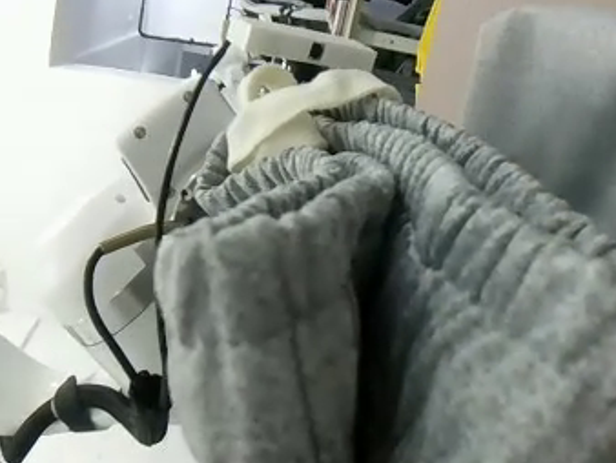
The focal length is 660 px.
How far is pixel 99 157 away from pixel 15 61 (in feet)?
2.784

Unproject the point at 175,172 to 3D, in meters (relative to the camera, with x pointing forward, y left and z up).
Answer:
(0.349, 0.071, 0.032)

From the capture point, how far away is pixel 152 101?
4011 millimetres

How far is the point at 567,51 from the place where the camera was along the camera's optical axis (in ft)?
0.762

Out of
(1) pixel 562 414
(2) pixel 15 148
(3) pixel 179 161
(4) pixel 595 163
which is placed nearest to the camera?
(1) pixel 562 414

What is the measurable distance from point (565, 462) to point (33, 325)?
4.805 metres

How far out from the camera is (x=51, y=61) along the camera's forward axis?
390.8 centimetres

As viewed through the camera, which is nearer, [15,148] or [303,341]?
[303,341]

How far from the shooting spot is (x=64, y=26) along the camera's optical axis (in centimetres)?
395.3

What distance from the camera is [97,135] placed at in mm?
4072

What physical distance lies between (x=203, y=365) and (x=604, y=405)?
53 mm

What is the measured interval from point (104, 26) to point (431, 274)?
4.971 m

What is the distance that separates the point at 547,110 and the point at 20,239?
4565 mm

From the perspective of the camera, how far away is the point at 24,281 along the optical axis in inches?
173.47

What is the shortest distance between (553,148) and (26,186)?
4.414 metres

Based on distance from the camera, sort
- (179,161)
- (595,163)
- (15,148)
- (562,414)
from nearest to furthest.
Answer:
(562,414), (595,163), (179,161), (15,148)

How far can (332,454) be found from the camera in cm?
8.9

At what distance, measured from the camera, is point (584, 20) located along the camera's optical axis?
23.1 centimetres

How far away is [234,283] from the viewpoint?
3.43 inches

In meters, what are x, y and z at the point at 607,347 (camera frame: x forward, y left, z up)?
(0.072, -0.036, -0.014)

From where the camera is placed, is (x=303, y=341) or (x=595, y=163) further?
(x=595, y=163)

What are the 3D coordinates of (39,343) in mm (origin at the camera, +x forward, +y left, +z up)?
(4223, 1850, -733)
